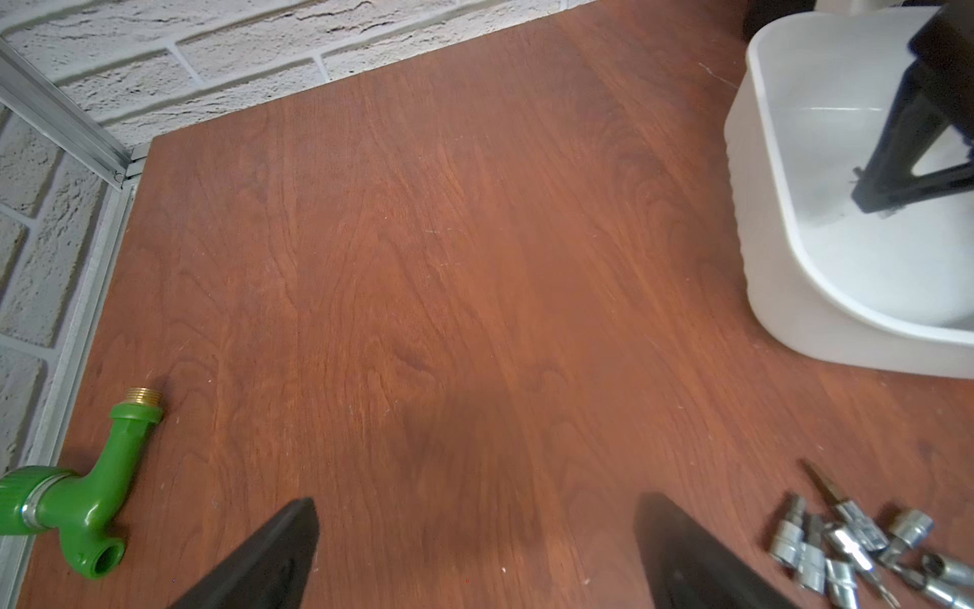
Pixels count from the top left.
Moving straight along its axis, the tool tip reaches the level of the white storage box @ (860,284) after 14.7 cm.
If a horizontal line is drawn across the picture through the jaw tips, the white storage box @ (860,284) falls above it.
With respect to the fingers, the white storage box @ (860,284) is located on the right.
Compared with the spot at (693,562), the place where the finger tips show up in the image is higher.
